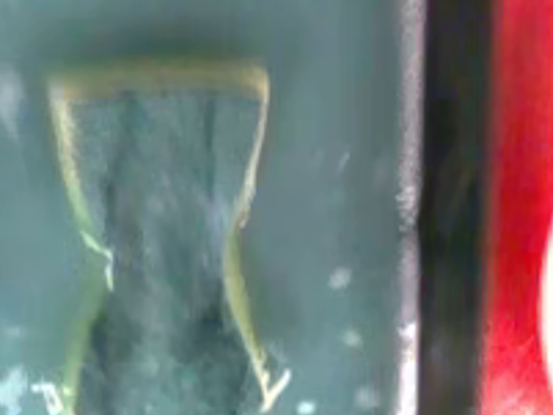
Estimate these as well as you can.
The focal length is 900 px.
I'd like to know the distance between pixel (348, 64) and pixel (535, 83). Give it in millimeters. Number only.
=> 58
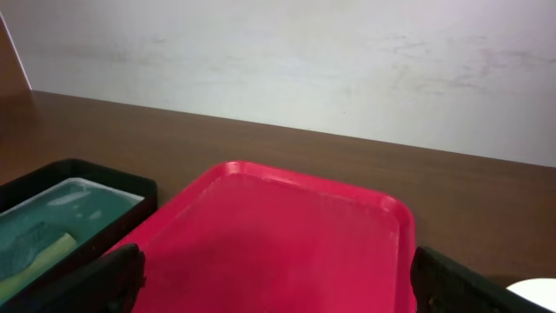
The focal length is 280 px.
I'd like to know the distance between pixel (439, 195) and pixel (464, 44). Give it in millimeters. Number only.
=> 269
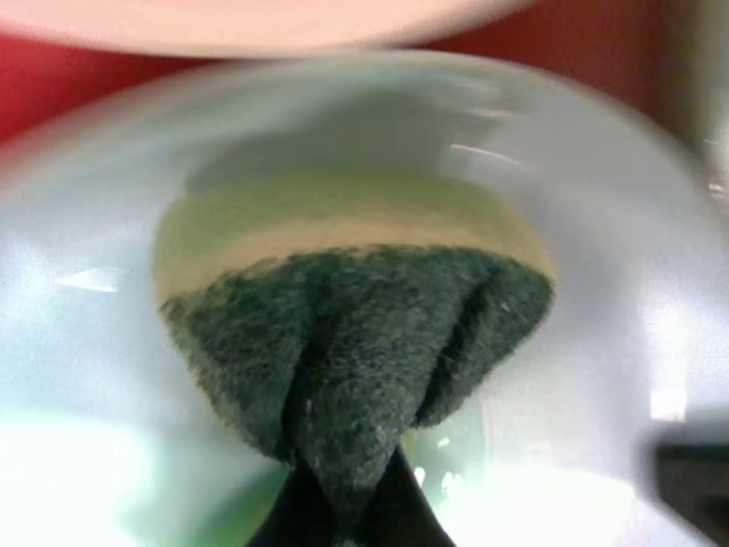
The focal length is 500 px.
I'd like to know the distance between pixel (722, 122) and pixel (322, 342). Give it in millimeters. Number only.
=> 108
